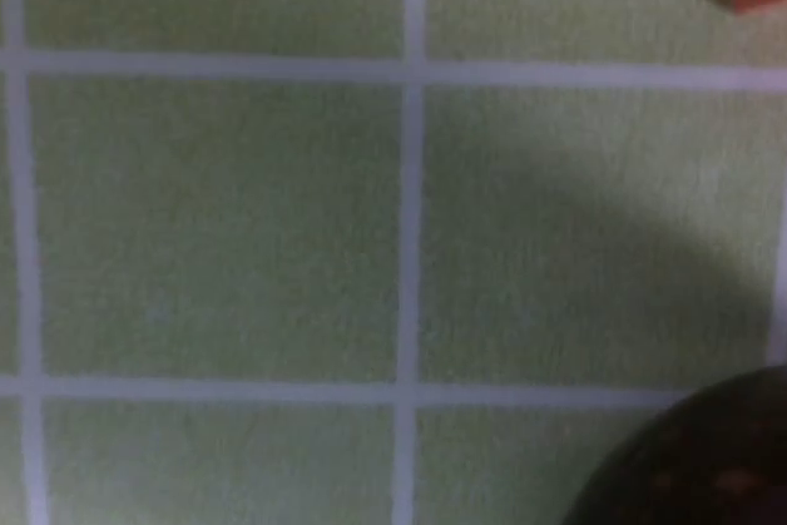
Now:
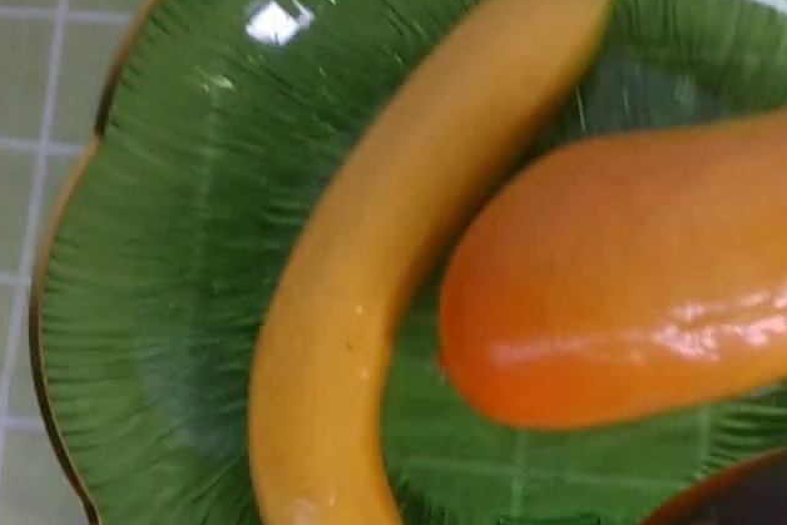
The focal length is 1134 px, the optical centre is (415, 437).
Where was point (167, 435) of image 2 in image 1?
out of view
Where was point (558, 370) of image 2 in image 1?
out of view
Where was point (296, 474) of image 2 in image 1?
out of view
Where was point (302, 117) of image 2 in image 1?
out of view
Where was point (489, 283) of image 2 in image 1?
out of view
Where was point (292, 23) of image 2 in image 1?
out of view
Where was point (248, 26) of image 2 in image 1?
out of view
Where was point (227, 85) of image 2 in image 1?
out of view
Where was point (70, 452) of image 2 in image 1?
out of view
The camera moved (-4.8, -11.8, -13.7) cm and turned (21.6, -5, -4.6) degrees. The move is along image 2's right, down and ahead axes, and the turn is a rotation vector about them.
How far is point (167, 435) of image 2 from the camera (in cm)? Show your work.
Match in image 1: out of view, so can't triangulate
Estimated depth ≈ 29.3 cm
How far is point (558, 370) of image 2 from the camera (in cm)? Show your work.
Match in image 1: out of view, so can't triangulate
Estimated depth ≈ 25.7 cm
